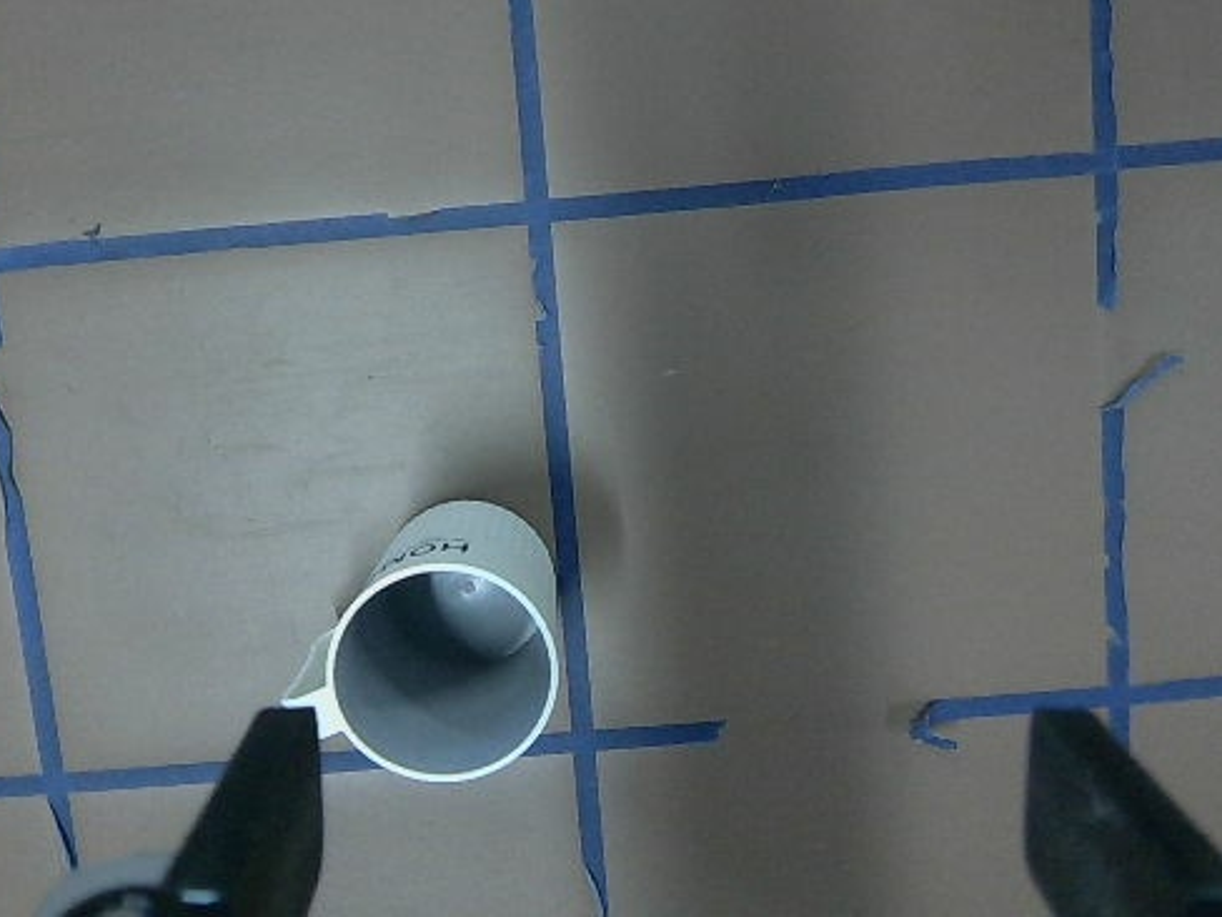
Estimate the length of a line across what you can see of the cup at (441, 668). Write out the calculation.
Actual size ≈ 11.1 cm
Edges: (373, 758), (540, 539)
Size in the image = √((540 - 373)² + (758 - 539)²) = 275 px
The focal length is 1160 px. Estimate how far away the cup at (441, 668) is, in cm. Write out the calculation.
Depth = focal length × actual size / size in the image = 1160 × 11.1 / 275 = 46.8 cm
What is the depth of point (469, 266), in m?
0.494
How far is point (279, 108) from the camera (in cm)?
48.5
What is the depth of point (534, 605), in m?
0.423
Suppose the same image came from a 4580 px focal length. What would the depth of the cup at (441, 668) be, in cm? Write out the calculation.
Depth = focal length × actual size / size in the image = 4580 × 11.1 / 275 = 184.9 cm
